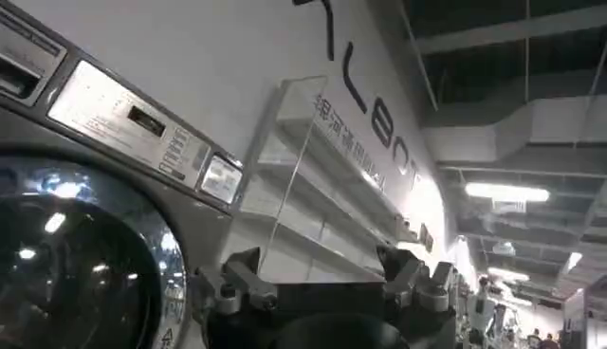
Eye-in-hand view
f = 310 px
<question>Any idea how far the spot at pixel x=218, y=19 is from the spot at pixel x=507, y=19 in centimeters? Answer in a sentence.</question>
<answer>distance from the spot at pixel x=218, y=19 to the spot at pixel x=507, y=19 is roughly 193 cm</answer>
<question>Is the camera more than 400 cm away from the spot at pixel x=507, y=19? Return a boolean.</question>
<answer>False</answer>
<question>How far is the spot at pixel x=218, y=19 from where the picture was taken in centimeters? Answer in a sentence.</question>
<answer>The spot at pixel x=218, y=19 lies at roughly 132 cm from the camera.</answer>
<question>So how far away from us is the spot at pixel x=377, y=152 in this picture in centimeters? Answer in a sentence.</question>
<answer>The scene depth at the spot at pixel x=377, y=152 is 239 cm.</answer>
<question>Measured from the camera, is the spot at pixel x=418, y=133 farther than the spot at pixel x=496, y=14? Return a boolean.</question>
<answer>True</answer>
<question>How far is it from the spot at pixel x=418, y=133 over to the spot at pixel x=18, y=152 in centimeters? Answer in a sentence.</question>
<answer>The actual distance between the spot at pixel x=418, y=133 and the spot at pixel x=18, y=152 is close to 296 cm.</answer>
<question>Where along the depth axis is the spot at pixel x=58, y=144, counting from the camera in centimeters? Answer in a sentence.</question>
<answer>By my estimate, the spot at pixel x=58, y=144 is 43 cm from the camera.</answer>
